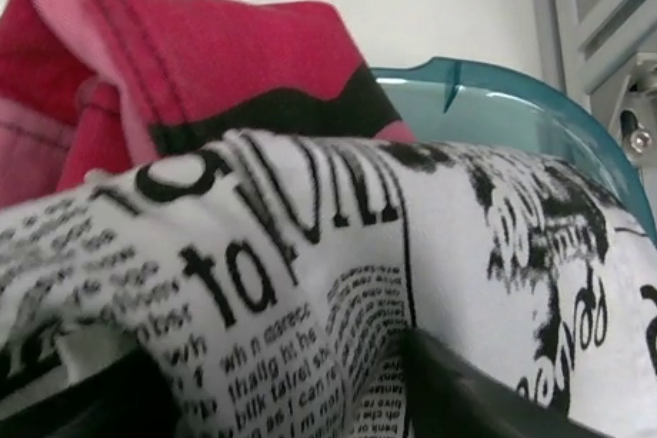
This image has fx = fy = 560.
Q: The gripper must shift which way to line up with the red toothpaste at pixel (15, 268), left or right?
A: I don't see the red toothpaste anywhere in the frame.
